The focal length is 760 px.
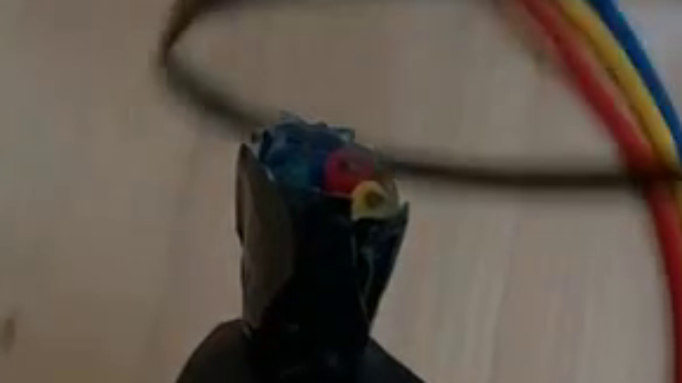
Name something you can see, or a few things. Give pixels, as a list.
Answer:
- cables (328, 177)

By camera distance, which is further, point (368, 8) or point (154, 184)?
point (368, 8)

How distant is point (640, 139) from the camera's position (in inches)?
9.14

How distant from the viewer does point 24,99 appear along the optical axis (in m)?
0.150

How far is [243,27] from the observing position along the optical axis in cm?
17.8

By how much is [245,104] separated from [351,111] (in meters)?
0.027

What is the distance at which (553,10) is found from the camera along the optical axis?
22.4cm

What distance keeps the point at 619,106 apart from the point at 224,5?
11.7cm

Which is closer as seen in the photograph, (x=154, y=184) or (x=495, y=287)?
(x=154, y=184)

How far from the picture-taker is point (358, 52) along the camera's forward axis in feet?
0.629

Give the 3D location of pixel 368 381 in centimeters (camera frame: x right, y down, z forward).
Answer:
(0.3, 2.1, 8.6)

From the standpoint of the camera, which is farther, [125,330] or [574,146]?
[574,146]

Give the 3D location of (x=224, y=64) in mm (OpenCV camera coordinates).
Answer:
(-27, -28, 174)

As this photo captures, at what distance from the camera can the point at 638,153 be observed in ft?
0.757

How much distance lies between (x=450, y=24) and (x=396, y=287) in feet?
0.228

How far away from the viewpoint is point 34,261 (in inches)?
5.75

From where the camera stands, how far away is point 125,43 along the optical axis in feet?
0.534

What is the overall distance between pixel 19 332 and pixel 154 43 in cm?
6.8
